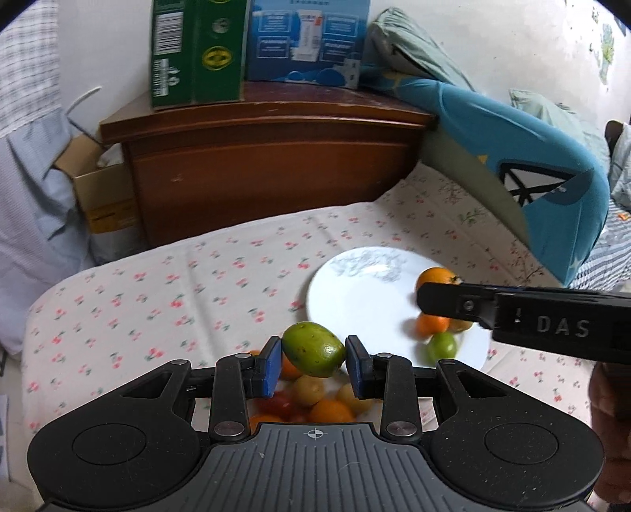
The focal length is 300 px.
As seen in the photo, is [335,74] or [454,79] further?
[335,74]

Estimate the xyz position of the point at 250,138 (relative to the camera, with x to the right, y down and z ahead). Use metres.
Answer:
(-0.088, -0.179, 0.356)

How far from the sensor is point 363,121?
0.376m

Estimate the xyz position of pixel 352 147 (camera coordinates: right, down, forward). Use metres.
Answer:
(0.055, -0.191, 0.417)

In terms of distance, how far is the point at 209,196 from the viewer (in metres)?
0.393

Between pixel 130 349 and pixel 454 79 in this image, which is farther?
pixel 454 79

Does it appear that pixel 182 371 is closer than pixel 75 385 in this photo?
Yes

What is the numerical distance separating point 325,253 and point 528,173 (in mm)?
289

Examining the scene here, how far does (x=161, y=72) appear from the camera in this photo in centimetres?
25.0

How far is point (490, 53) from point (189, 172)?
106.8cm

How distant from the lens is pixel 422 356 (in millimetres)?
271

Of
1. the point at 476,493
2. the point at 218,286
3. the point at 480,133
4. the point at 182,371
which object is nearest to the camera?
the point at 476,493

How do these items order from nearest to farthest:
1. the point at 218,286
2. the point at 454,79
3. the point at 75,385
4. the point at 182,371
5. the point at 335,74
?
1. the point at 182,371
2. the point at 75,385
3. the point at 218,286
4. the point at 454,79
5. the point at 335,74

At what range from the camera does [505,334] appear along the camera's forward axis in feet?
0.302

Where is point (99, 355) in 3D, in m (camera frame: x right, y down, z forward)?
(-0.216, 0.083, 0.226)

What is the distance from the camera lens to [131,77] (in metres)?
0.511

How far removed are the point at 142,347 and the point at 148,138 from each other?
0.833 ft

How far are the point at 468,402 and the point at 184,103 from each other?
0.381m

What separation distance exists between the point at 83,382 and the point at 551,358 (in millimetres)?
526

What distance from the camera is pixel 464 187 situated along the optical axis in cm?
39.4

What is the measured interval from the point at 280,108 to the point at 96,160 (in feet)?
1.663

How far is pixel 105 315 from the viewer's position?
26.1 cm

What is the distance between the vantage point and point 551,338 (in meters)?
0.074
